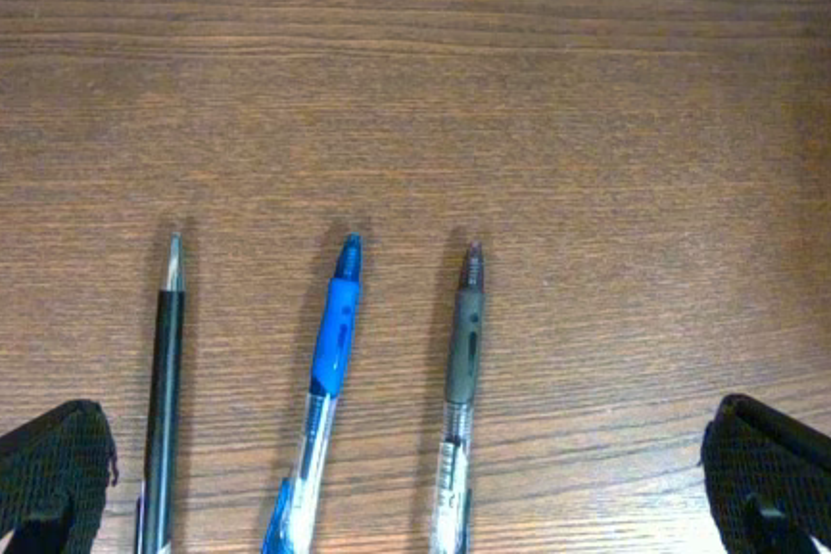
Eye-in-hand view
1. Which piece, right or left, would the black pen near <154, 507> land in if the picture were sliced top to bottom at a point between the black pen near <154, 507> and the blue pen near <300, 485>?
left
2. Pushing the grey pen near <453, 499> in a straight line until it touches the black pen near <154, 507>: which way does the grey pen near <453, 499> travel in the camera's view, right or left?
left
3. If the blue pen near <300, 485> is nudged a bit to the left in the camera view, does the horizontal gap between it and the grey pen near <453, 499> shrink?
no
